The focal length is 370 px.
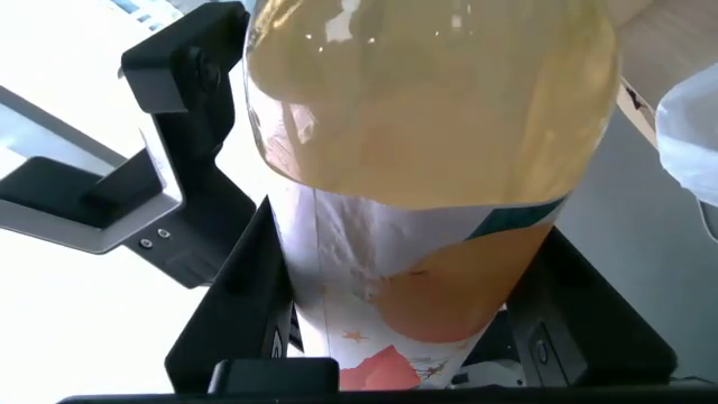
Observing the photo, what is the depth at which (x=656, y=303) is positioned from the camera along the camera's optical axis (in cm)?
112.6

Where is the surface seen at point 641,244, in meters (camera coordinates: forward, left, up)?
(1.258, -0.984, -0.162)

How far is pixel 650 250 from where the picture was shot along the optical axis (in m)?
1.225

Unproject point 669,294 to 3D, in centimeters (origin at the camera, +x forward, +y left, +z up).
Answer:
(111.5, -96.0, -30.0)

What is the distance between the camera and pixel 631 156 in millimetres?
1486

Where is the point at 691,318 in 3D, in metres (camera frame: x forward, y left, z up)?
(1.045, -0.963, -0.349)

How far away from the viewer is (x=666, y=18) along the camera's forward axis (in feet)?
2.582

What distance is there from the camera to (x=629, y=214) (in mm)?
1348

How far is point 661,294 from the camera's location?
44.50 inches

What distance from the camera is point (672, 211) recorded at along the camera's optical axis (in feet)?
4.074

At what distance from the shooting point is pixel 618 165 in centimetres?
150.4

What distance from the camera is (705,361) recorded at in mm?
980
